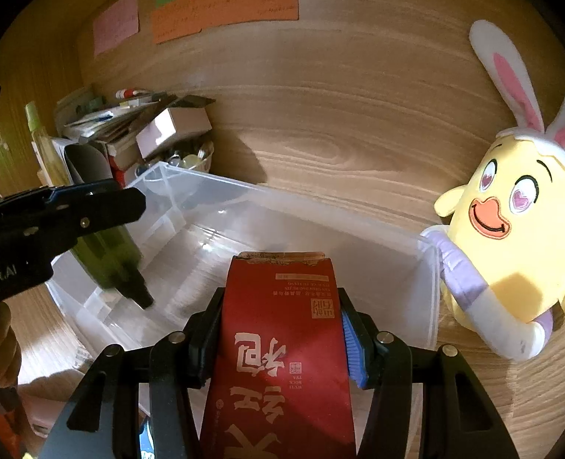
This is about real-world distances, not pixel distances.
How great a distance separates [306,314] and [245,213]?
0.119 meters

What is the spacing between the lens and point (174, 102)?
212 mm

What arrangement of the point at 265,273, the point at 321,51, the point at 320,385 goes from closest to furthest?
the point at 320,385
the point at 265,273
the point at 321,51

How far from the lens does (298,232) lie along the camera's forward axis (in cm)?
18.1

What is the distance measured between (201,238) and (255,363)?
0.178 metres

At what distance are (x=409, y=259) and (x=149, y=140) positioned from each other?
0.295m

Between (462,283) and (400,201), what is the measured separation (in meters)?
0.159

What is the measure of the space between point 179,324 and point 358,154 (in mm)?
246

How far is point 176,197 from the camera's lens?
224 millimetres

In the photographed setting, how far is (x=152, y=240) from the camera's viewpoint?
0.212 m

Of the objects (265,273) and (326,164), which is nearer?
(265,273)

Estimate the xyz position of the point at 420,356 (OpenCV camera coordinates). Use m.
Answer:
(0.053, 0.048, 0.066)

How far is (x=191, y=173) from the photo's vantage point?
0.612 ft

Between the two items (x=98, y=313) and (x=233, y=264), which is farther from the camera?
(x=98, y=313)

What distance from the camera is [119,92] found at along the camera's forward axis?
0.259 meters

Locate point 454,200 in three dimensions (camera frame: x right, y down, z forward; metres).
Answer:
(0.185, -0.033, 0.194)

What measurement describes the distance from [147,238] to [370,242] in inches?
8.23

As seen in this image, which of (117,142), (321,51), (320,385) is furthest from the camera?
(117,142)

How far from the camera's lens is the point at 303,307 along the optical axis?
9.5cm

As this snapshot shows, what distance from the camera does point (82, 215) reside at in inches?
2.97

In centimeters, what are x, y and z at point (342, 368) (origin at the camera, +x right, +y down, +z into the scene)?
(2.4, 5.4, 7.4)

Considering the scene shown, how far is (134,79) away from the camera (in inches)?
9.80
